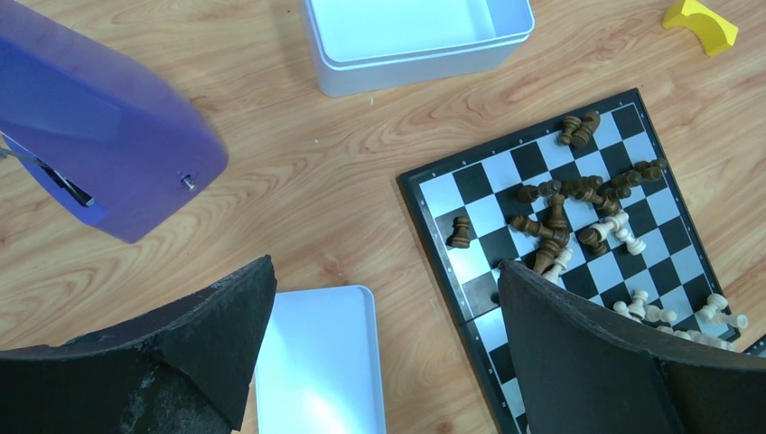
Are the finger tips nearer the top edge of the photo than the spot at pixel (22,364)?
yes
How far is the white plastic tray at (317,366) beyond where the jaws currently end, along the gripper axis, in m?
0.030
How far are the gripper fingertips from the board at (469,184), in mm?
226
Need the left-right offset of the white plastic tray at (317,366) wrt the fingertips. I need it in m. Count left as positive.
0.060
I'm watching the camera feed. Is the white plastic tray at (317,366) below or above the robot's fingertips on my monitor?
below
